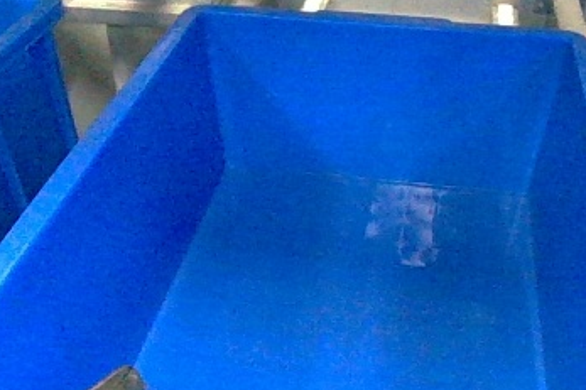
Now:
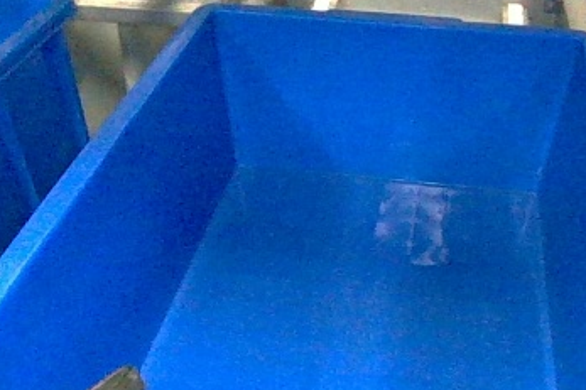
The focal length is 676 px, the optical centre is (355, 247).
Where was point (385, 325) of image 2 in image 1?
[376, 326]
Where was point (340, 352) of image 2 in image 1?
[331, 353]
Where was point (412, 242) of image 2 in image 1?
[403, 243]
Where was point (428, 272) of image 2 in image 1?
[418, 273]
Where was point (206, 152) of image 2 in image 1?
[196, 154]
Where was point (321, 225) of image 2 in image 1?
[312, 226]
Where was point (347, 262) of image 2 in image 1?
[337, 263]
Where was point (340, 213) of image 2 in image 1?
[330, 214]
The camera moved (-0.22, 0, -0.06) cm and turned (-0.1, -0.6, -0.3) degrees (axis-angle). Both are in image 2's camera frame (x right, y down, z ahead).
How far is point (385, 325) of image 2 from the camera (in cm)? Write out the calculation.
Same point in image 1: (376, 326)
Lens distortion: small
With the camera's turn undone = (376, 326) rotated by (0.1, 0.6, 0.3) degrees = (383, 325)
Parallax in x = 383 - 385 = -2 px, too small to triangulate
Estimated depth ~ 54.9 cm
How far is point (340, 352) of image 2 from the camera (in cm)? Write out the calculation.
Same point in image 1: (331, 353)
Lens distortion: small
With the camera's turn undone = (331, 353) rotated by (0.1, 0.6, 0.3) degrees = (338, 352)
Parallax in x = 338 - 340 = -2 px, too small to triangulate
Estimated depth ~ 52.4 cm
